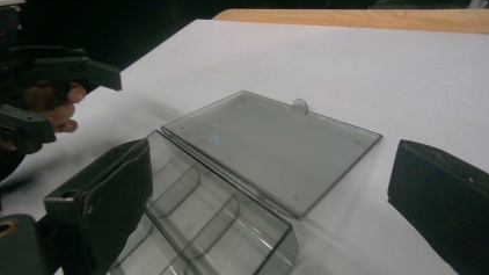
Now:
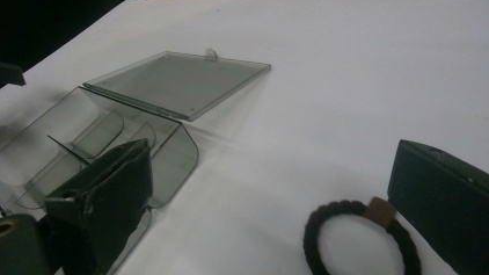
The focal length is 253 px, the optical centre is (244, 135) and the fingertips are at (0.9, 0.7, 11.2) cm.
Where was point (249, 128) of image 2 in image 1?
[361, 224]
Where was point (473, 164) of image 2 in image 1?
out of view
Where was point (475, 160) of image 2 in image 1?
out of view
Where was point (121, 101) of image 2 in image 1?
[205, 164]
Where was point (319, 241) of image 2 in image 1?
out of view
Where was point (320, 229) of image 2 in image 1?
out of view
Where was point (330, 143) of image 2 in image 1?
out of view
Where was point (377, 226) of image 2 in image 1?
out of view
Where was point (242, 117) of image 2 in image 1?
[349, 205]
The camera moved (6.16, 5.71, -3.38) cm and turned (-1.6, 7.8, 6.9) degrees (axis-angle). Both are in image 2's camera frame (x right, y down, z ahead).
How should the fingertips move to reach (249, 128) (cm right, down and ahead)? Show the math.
Match in image 1: (361, 224)
Lens distortion: small
Corrected for the turn = (361, 224) rotated by (1.6, -7.8, -6.9) degrees = (329, 200)
Parallax in x = 329 − 249 = 80 px
Pixels from centre = 329 − 244 = 85 px
Depth = (focal length × move right − pixels from centre × move ahead) ÷ parallax = (253 × 6.16 − 85 × (-3.38)) ÷ 80 = (1558.48 − (-287.3)) ÷ 80 = 1845.78 ÷ 80 = 23.1 cm
Right of the camera = (x − centre x) × depth ÷ focal length = (249 − 244) × 23.1 ÷ 253 = 0.5 cm
Down from the camera = (y − centre y) × depth ÷ focal length = (128 − 135) × 23.1 ÷ 253 = -0.6 cm
From the fingertips = (right, down, depth) − fingertips = (0.5, -0.6, 23.1) − (0.9, 0.7, 11.2) = (-0.4, -1.3, 11.9) cm
Is that point where the fingertips would close? no
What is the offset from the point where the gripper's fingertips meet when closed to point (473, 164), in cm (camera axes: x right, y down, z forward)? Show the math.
Match in image 1: out of view, so can't triangulate
Estimated depth ≈ 15.3 cm
Right of the camera ≈ 14.0 cm
Down from the camera ≈ 1.8 cm
From the fingertips = (right, down, depth) − fingertips = (14.0, 1.8, 15.3) − (0.9, 0.7, 11.2) = (13.1, 1.1, 4.1) cm
Is that point where the fingertips would close? no
